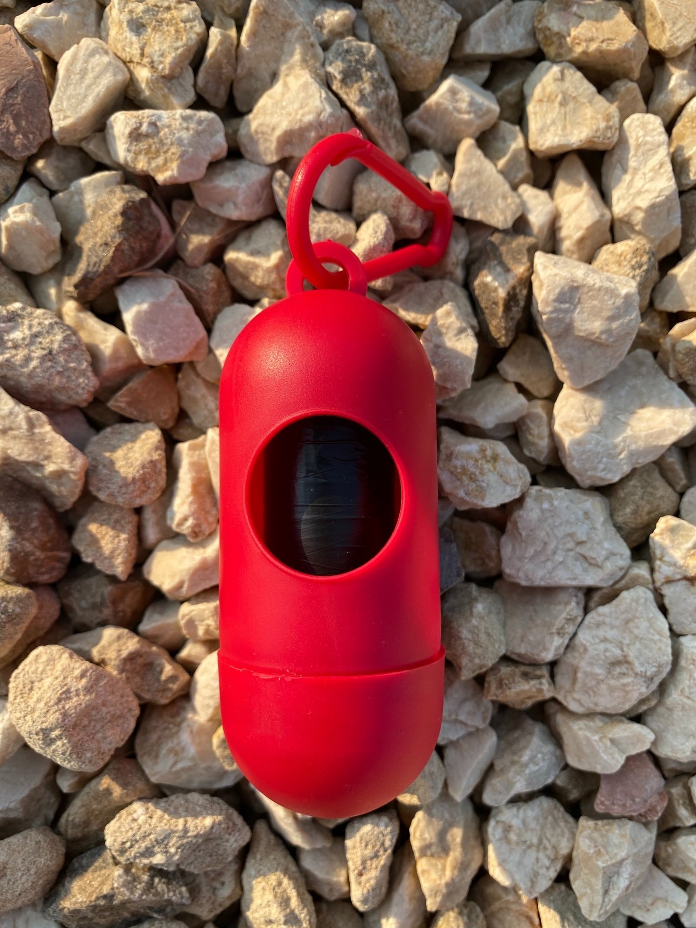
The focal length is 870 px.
<question>How far is the beige stone at column 642, row 185 away from the red carabiner clip at column 381, row 168, in centimetres? Just the number.</question>
<answer>5.6</answer>
<question>Kindly provide the distance between the speckled rock at column 70, row 708 and the brown stone at column 113, row 242. Answer in centimetres. Just the number.</question>
<answer>9.0</answer>
<question>Not the length, the width: how wide is the red carabiner clip, in centimetres? Just the number.</question>
<answer>2.6</answer>
<question>Looking at the picture, what's the actual width of the red dog poop bag dispenser, in centimetres? Just the number.</question>
<answer>3.5</answer>
<question>what depth is the speckled rock at column 70, row 708 at
Answer in centimetres. Just the number.</question>
<answer>16.5</answer>
<question>How long is the beige stone at column 642, row 185, measured along its longest visible side, in centimetres? Just the number.</question>
<answer>3.0</answer>
